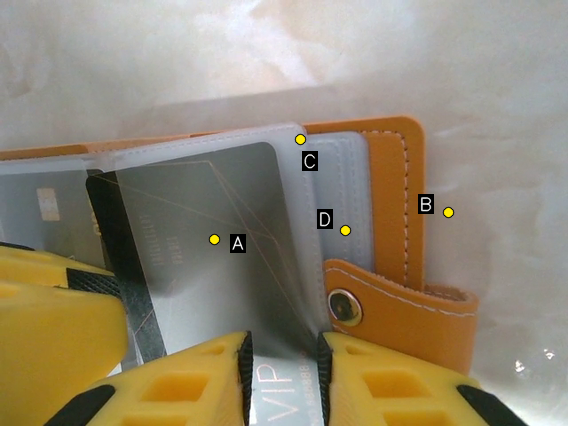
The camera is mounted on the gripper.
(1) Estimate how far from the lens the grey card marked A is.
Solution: 3.7 in
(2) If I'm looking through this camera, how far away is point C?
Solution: 3.3 in
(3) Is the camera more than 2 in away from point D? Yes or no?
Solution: Yes
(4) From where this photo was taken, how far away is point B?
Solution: 3.2 in
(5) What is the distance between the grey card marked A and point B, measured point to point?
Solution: 2.3 in
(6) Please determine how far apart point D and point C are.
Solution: 1.0 in
